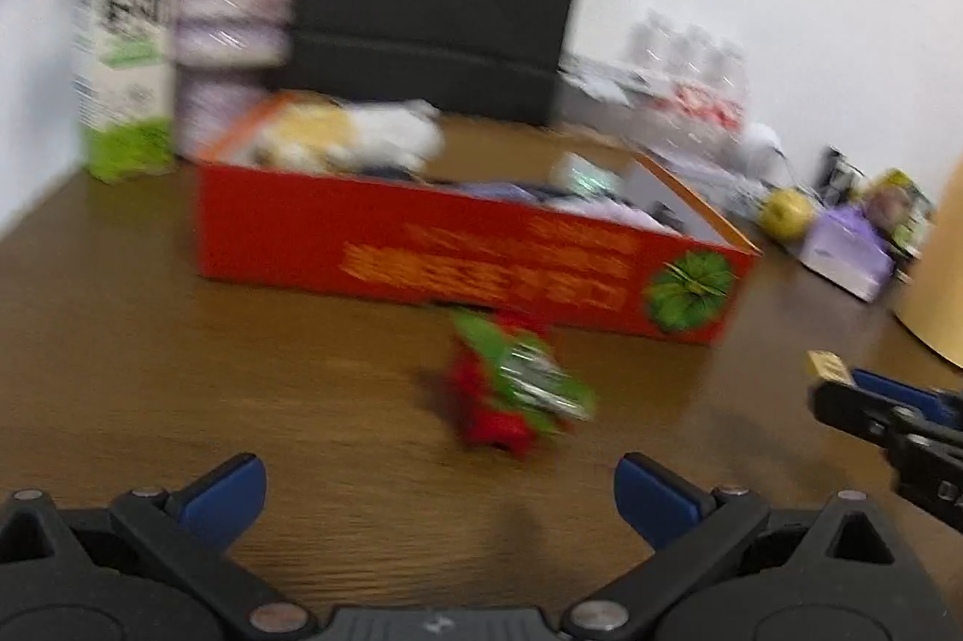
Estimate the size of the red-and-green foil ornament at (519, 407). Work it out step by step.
Actual span ~ 5.8 cm
Endpoints: (517, 457), (524, 320)
Span in the image = sqrt((524 - 517)**2 + (457 - 320)**2) = 137 px
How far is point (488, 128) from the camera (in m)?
0.47
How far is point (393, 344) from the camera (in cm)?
27.5
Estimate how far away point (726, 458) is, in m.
0.24
